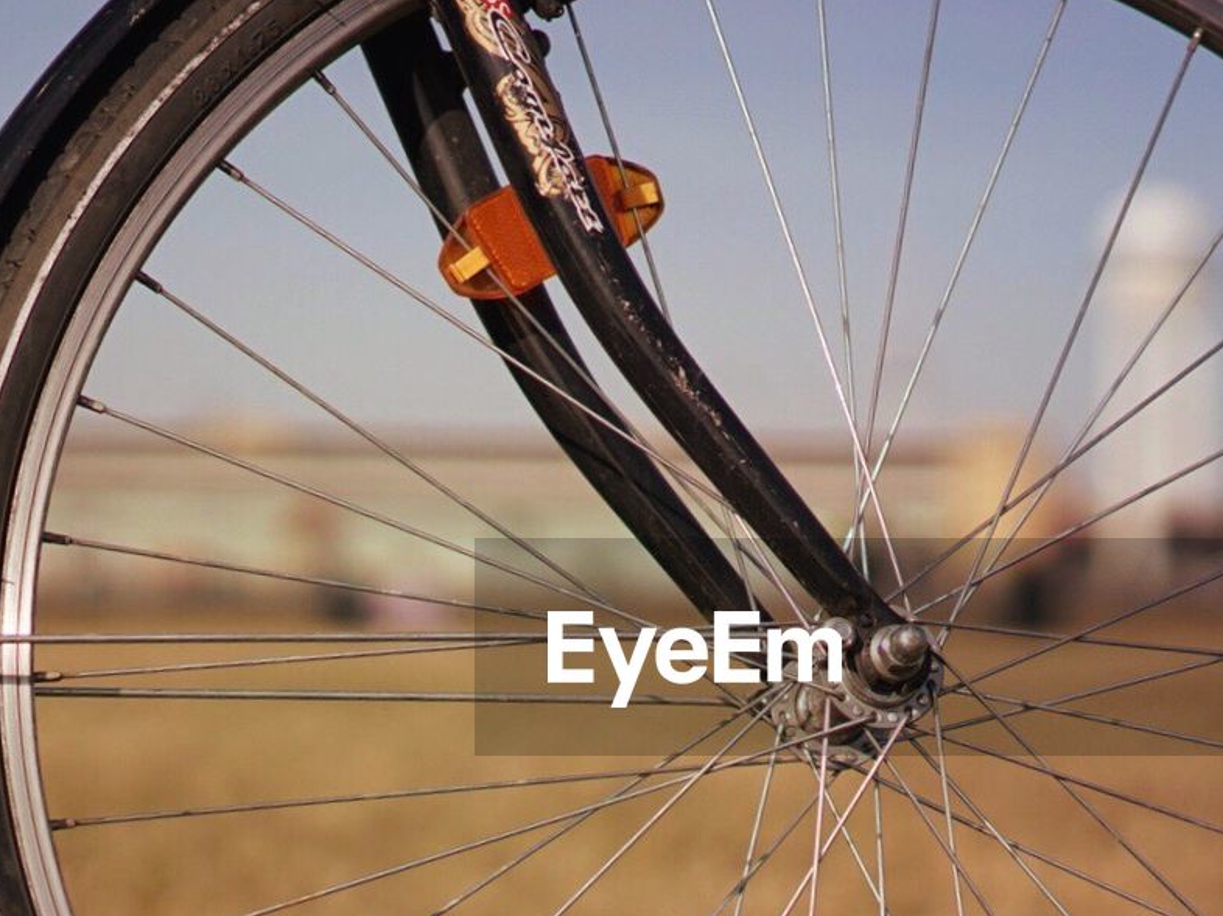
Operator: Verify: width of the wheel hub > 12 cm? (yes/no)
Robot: no
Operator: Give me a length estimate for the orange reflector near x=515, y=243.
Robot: 9.0 cm
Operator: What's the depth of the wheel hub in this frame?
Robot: 107.2 cm
